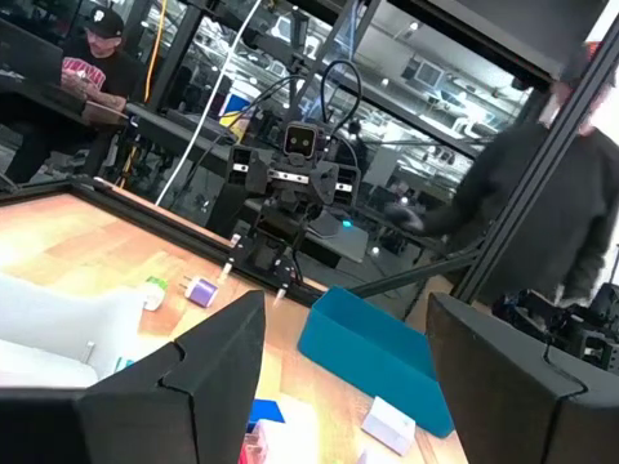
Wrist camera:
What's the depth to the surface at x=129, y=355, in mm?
305 mm
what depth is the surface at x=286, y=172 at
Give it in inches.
23.6 in
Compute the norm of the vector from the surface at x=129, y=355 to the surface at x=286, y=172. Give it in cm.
35.7 cm
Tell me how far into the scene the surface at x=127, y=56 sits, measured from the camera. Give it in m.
2.739 m
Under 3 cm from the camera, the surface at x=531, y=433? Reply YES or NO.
NO
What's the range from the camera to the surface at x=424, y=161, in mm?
3458 mm
